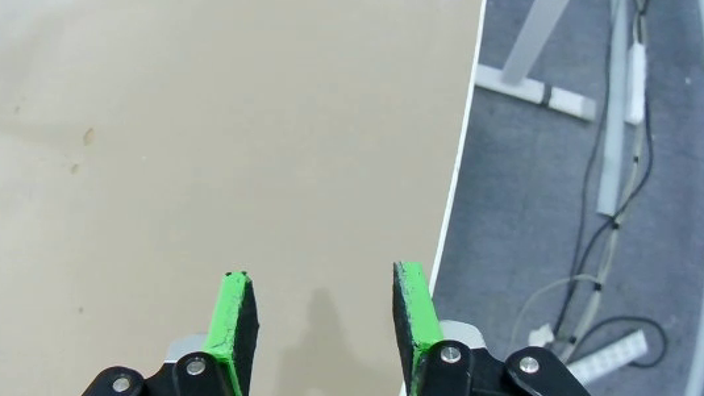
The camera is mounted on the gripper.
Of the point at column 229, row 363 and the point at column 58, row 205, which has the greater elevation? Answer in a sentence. The point at column 229, row 363 is higher.
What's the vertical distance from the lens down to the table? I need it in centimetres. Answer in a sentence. The camera is at 24.4 cm.
